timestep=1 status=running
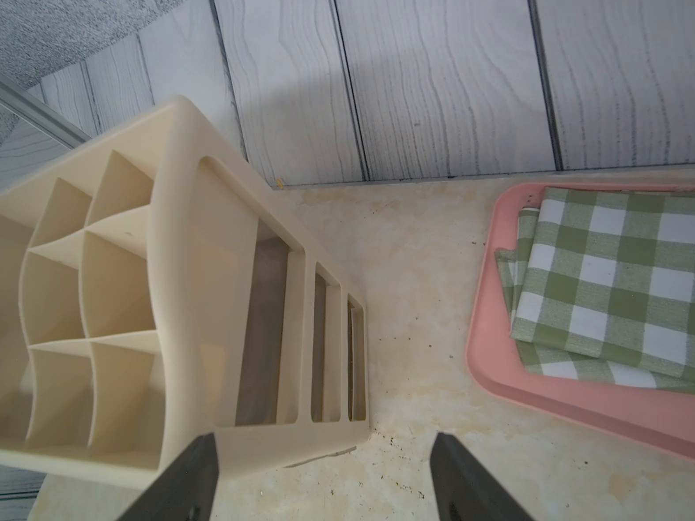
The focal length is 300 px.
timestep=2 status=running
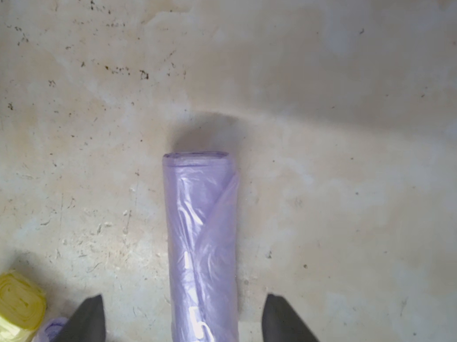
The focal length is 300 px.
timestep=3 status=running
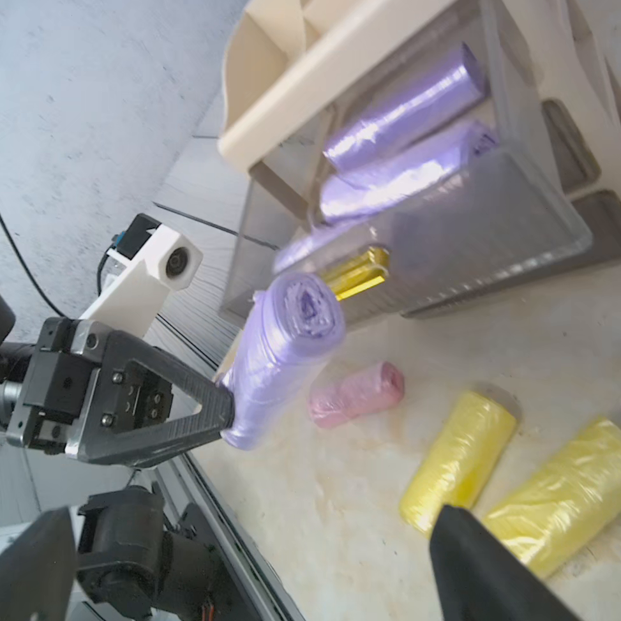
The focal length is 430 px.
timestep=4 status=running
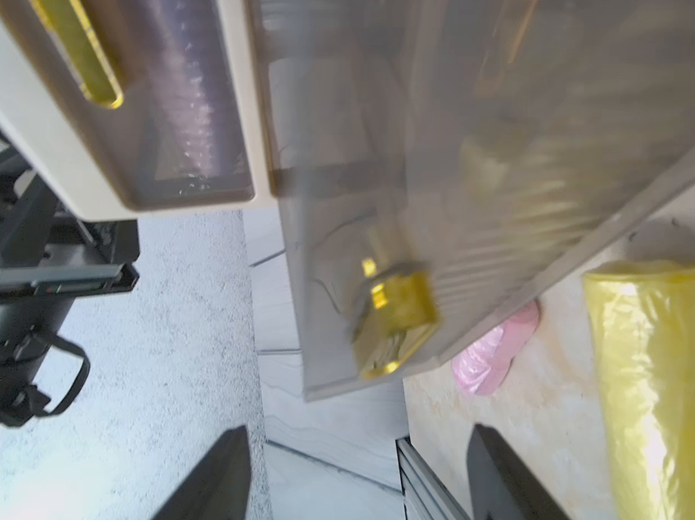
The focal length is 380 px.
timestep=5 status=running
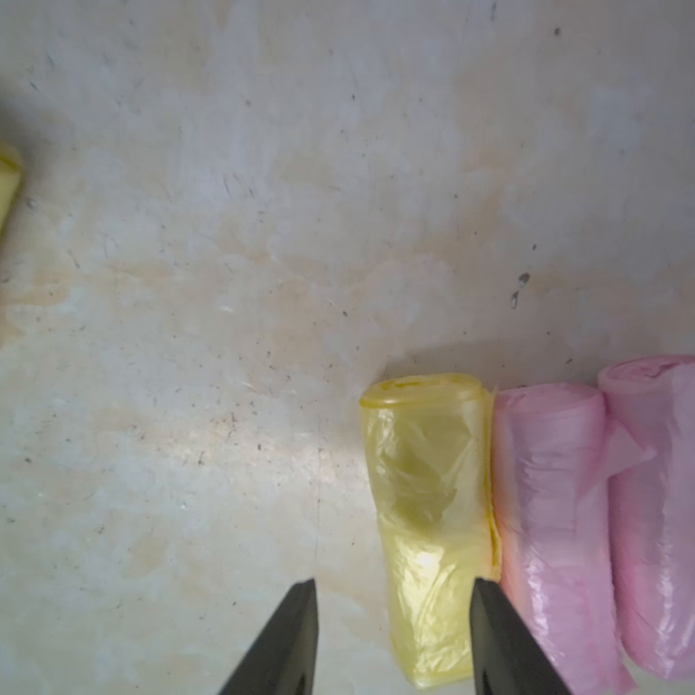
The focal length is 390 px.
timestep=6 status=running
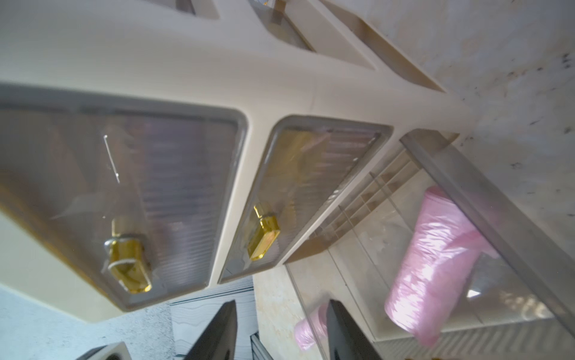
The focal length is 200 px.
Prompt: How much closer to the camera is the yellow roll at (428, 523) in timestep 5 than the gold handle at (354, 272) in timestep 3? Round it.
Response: 9 cm

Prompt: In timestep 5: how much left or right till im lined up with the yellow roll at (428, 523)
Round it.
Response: 1 cm right

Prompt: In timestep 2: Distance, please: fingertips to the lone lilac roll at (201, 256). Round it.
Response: Roughly 5 cm

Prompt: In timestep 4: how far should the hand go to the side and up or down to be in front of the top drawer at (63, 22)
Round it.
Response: 10 cm left, 9 cm up

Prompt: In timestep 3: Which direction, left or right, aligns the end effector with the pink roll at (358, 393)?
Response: Right

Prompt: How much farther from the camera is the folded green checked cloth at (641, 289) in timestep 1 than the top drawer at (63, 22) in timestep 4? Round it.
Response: 13 cm

